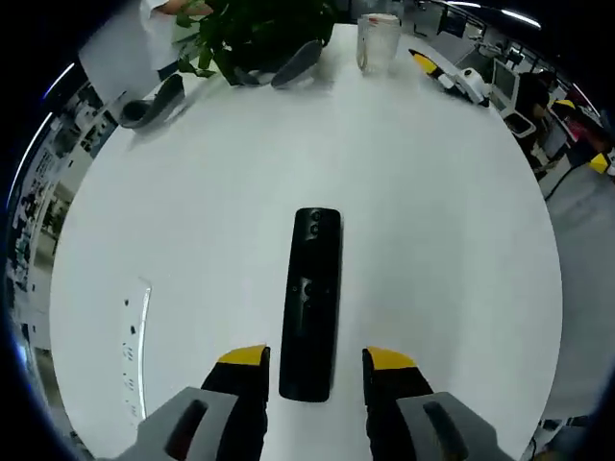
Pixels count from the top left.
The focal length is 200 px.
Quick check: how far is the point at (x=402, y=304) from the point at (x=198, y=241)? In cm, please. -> 19.4 cm
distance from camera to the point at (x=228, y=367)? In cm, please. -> 7.0 cm
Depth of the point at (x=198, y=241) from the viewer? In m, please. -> 0.174 m
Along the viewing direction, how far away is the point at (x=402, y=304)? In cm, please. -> 15.1 cm
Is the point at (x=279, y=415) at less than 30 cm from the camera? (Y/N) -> Y
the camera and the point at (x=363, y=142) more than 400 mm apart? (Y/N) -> N
